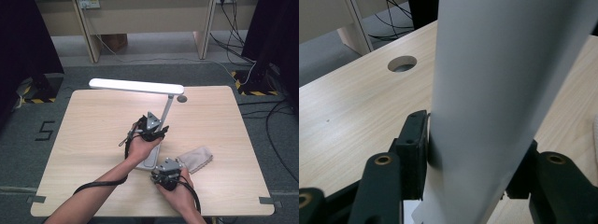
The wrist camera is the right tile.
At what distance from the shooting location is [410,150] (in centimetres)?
7.2

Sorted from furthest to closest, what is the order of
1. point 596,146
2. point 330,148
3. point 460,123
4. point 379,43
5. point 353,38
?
point 379,43 > point 353,38 > point 330,148 > point 596,146 > point 460,123

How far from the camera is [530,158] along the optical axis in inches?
3.01

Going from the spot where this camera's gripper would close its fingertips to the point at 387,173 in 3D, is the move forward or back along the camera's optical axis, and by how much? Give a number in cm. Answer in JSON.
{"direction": "back", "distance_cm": 5.3}

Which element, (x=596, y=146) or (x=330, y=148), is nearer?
(x=596, y=146)

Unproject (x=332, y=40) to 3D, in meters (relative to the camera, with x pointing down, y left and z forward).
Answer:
(-0.713, 1.151, 1.970)

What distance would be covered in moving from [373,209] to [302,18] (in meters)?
1.508

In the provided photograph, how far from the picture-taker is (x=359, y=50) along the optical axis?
5.469 feet

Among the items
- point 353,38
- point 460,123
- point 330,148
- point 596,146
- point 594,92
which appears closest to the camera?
point 460,123

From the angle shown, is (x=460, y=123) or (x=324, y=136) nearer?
(x=460, y=123)

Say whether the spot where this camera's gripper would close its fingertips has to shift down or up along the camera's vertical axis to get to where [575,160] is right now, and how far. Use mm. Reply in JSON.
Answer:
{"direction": "down", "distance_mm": 38}

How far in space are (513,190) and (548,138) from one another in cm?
14.9

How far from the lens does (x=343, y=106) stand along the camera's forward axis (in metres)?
0.274

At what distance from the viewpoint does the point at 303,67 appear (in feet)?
5.440

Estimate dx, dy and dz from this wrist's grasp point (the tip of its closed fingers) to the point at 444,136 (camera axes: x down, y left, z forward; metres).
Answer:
(0.002, 0.007, -0.036)

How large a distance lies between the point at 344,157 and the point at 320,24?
1.381 meters

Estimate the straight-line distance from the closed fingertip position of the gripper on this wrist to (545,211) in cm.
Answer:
6.0

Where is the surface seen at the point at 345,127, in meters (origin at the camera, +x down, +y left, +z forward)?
(0.019, 0.128, 0.246)

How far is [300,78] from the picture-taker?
1.538m

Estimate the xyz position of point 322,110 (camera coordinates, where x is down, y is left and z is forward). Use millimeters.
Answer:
(-2, 173, 272)

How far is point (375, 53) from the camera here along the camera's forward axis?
37.3 centimetres

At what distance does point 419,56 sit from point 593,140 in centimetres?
27.2

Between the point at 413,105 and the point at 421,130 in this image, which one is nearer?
the point at 421,130

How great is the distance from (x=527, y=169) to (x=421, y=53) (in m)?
0.315

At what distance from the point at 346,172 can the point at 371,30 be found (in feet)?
6.948

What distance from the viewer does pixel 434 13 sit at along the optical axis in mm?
1391

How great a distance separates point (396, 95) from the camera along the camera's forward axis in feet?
0.921
